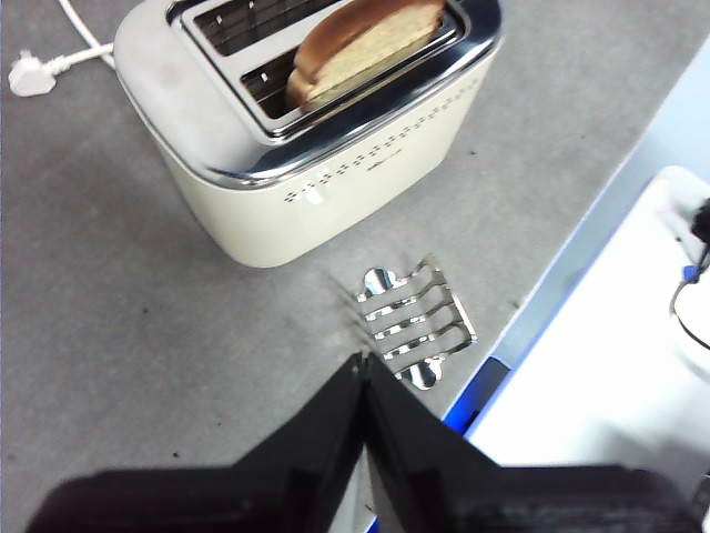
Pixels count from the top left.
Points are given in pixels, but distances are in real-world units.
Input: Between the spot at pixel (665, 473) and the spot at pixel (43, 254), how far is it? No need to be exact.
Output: Roughly 58 centimeters.
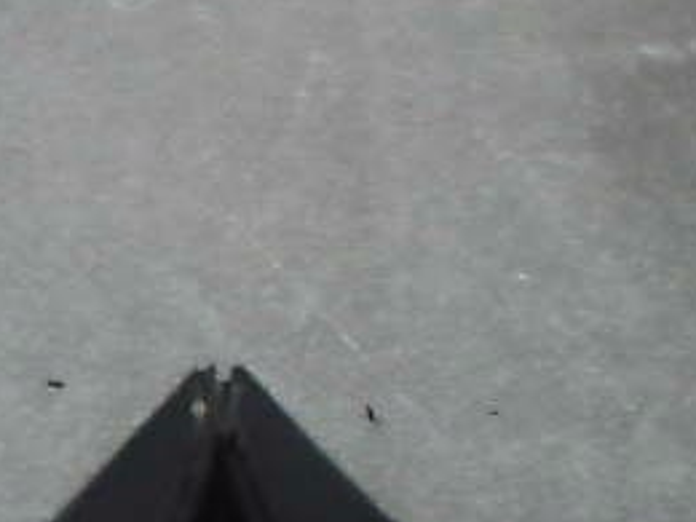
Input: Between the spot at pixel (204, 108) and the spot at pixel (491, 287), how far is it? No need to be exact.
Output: Roughly 11 centimeters.
